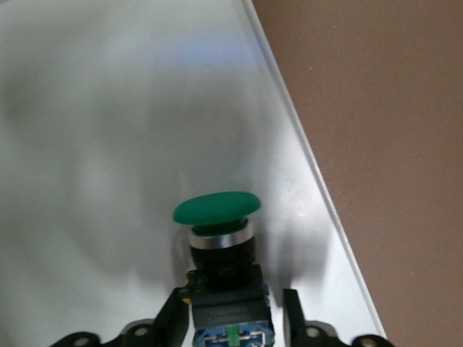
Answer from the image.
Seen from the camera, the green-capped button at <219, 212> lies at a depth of 13.3 cm.
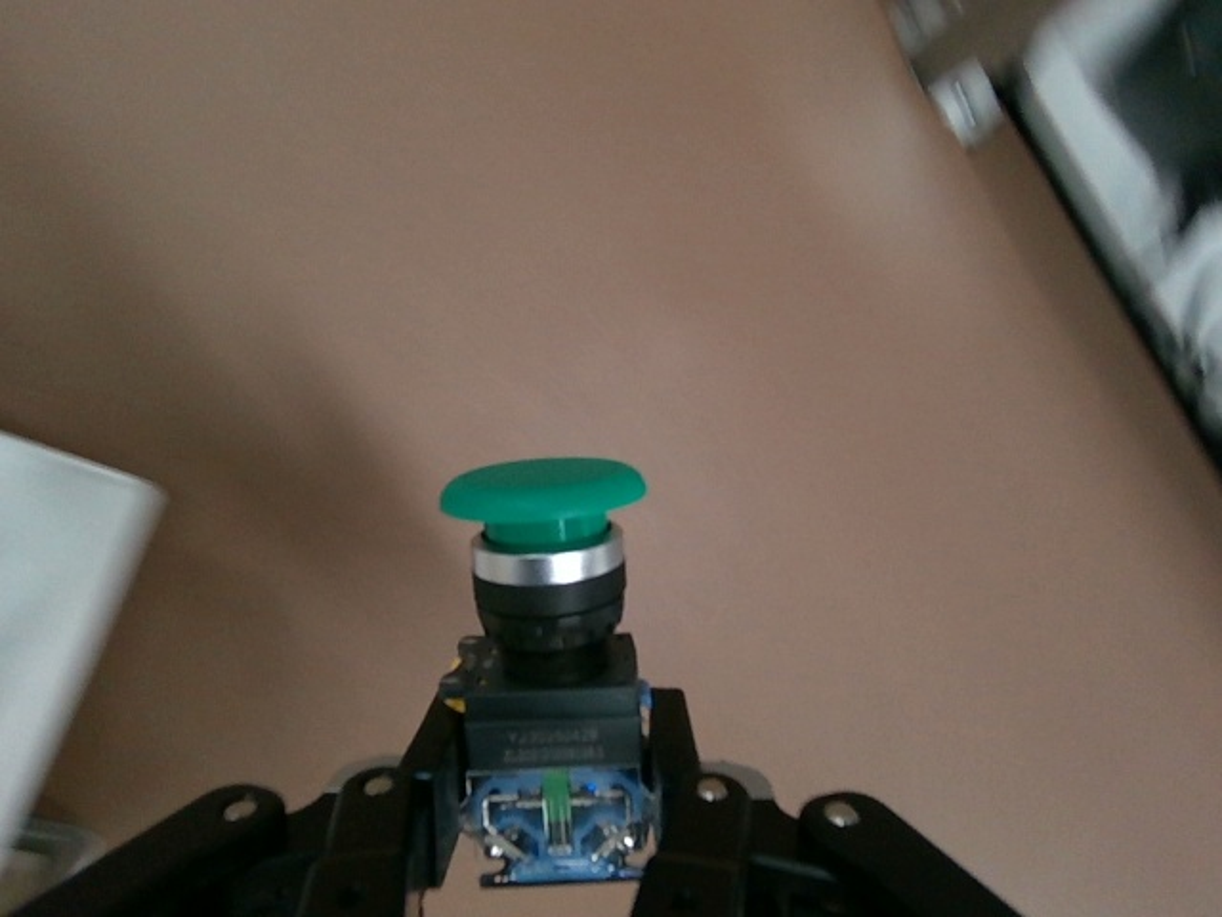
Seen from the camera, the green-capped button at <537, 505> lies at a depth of 13.2 cm.
